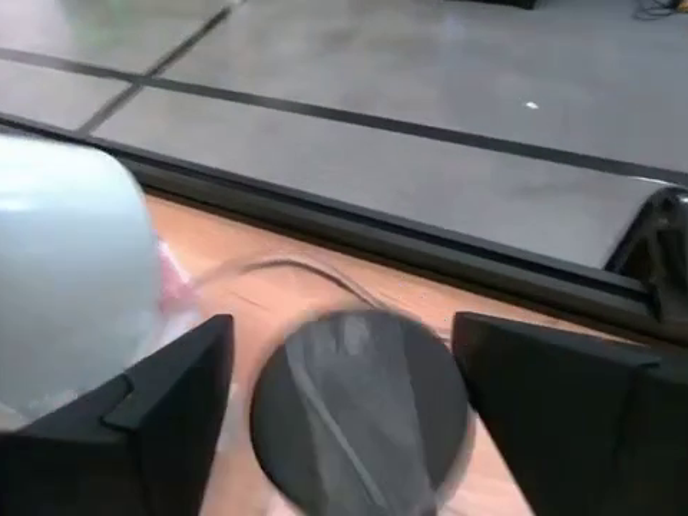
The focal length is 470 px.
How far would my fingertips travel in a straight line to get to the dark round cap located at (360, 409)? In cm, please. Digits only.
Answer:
2
